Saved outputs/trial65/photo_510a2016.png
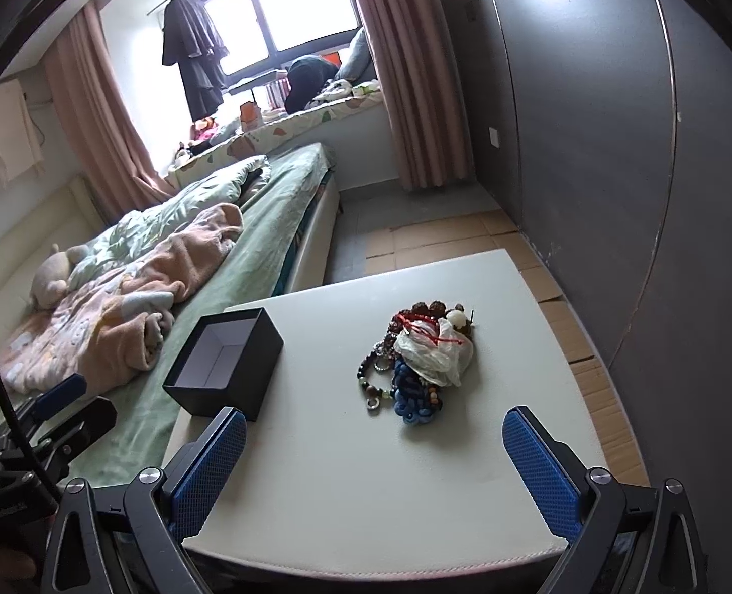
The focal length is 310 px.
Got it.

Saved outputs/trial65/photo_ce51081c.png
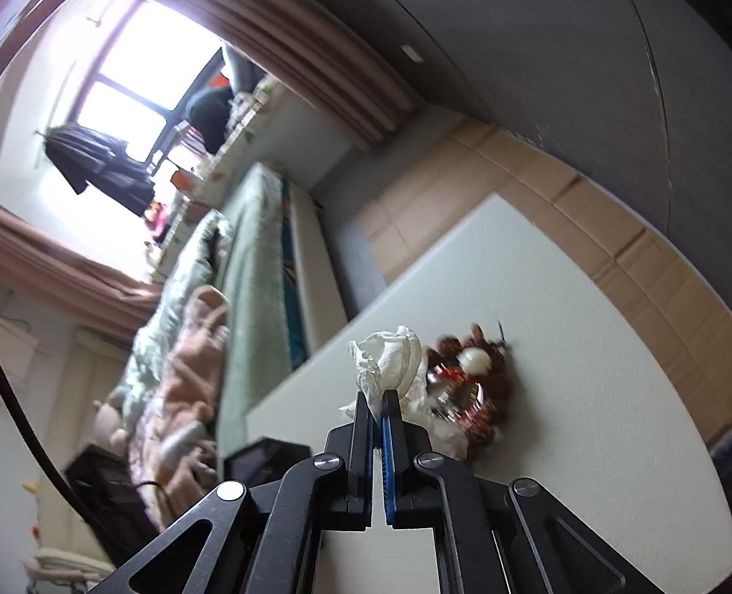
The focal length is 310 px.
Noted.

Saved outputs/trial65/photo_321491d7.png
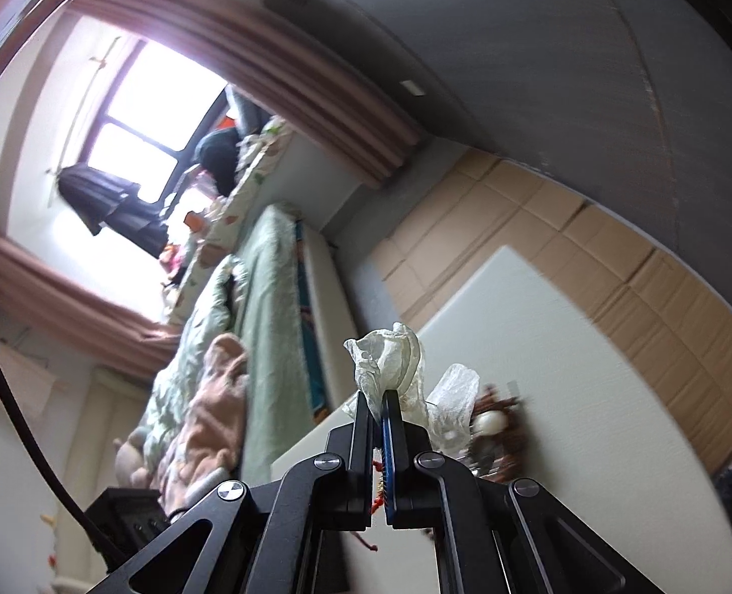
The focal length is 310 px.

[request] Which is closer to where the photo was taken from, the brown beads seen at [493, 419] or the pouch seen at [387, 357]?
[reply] The pouch
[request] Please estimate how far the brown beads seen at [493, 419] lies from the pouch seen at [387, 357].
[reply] Approximately 9.9 centimeters
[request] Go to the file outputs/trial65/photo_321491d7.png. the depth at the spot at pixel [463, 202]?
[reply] Approximately 104.7 centimeters
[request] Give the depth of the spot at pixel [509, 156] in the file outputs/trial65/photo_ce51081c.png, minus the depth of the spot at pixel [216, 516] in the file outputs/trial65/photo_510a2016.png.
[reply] 64.3 centimeters
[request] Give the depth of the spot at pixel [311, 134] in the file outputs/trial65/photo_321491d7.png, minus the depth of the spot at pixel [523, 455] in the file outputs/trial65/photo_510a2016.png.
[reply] 119.6 centimeters
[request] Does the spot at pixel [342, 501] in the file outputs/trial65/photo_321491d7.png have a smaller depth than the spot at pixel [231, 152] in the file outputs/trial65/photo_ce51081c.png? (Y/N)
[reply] Y
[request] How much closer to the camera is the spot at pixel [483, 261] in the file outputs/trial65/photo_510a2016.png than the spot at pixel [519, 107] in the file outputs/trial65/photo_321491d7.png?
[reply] 20.4 centimeters
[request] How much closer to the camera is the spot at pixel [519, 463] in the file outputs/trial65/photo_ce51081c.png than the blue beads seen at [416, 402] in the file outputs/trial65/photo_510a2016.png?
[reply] 8.8 centimeters
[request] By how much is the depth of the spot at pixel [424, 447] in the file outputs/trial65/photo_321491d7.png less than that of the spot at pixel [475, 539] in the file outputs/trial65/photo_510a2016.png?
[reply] 6.3 centimeters
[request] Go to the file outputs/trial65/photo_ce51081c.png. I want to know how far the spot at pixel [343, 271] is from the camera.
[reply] Approximately 122.0 centimeters
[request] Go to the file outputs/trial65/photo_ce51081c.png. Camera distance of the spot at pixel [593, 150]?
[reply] Approximately 50.4 centimeters
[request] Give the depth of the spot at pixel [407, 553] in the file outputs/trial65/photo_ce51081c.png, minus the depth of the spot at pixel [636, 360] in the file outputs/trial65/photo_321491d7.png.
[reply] -24.2 centimeters
